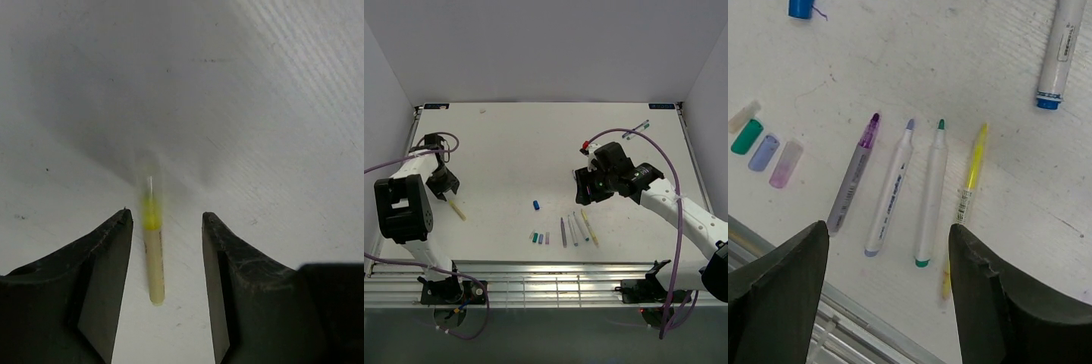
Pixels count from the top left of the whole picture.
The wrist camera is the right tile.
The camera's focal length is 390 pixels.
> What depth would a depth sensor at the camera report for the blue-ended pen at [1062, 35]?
Approximately 0.233 metres
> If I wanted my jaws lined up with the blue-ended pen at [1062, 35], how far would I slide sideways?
Right: 0.101 metres
